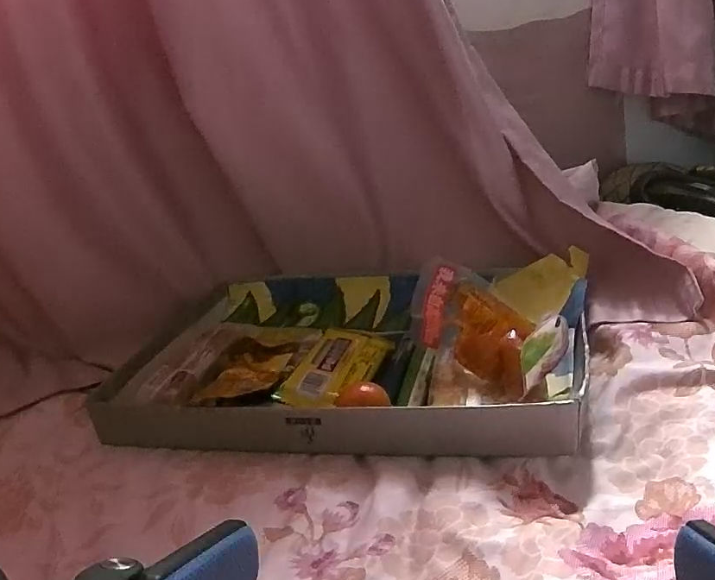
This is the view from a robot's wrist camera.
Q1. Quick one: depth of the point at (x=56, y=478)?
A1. 411 millimetres.

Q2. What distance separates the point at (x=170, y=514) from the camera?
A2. 361 millimetres.

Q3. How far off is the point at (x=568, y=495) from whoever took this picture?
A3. 338 millimetres.

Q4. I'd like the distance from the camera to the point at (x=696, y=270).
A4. 463 millimetres.

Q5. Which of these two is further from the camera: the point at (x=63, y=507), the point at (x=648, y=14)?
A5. The point at (x=648, y=14).

